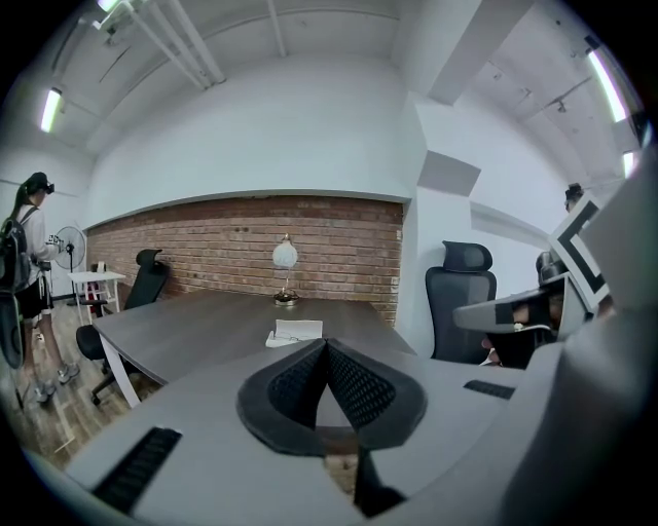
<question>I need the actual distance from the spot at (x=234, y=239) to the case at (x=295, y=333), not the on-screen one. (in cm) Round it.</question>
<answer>86 centimetres.</answer>
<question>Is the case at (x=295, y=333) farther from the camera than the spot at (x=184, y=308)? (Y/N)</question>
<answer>N.</answer>
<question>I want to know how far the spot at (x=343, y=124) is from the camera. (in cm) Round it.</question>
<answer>81 centimetres.</answer>
